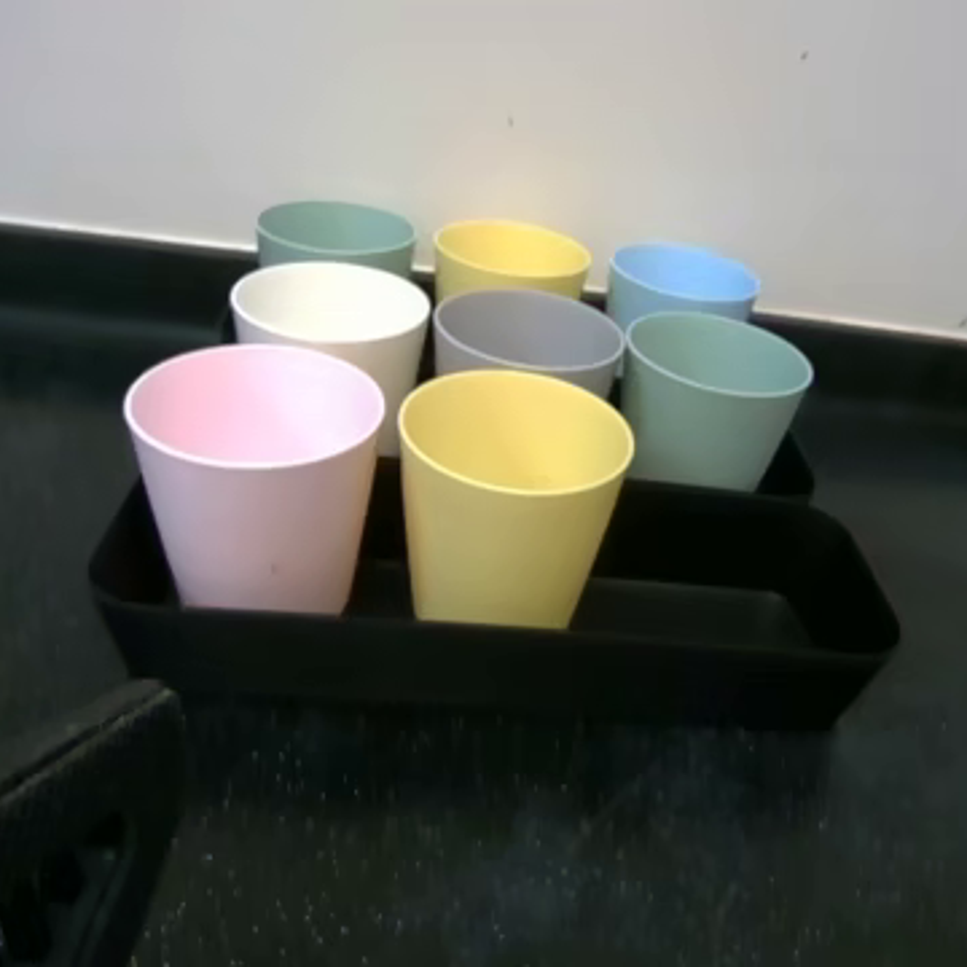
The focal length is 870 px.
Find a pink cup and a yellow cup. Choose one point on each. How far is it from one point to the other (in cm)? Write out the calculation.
Pink cup: at (253, 417), depth ~ 29.3 cm
Yellow cup: at (514, 441), depth ~ 30.3 cm
Gap across the image ~ 8.8 cm
Depth gap = 30.3 - 29.3 = 1.0 cm
Distance = sqrt(gap across the image**2 + depth gap**2) = sqrt(8.8**2 + 1.0**2) = 8.9 cm
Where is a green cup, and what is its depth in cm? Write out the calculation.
Location: (347, 218)
Opposite edges: (256, 229), (414, 242)
Span in the image = sqrt((414 - 256)**2 + (242 - 229)**2) = 159 px
Actual span ~ 7.4 cm
Depth = focal length * actual span / span in the image = 870 * 7.4 / 159 = 40.5 cm
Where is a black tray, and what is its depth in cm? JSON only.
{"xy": [766, 589], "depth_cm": 35.7}
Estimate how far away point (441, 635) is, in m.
0.260
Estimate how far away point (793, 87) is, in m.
0.440
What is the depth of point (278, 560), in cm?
26.0
